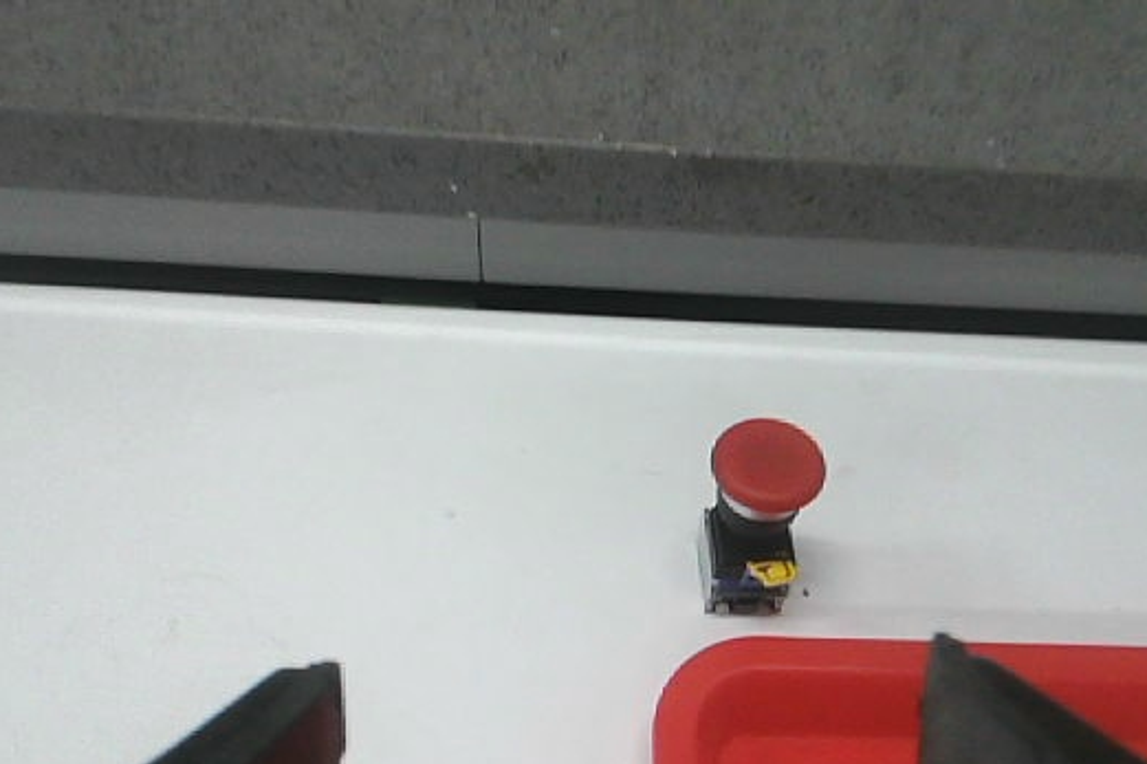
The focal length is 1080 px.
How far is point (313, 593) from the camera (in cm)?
40.4
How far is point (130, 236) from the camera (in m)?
0.482
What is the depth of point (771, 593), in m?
0.390
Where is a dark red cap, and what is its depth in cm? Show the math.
Position in the image: (767, 463)
Edge pixels: (712, 466), (824, 466)
Apparent size = 824 − 712 = 112 px
Physical size ≈ 3.7 cm
Depth = focal length × physical size ÷ apparent size = 1080 × 3.7 ÷ 112 = 35.7 cm
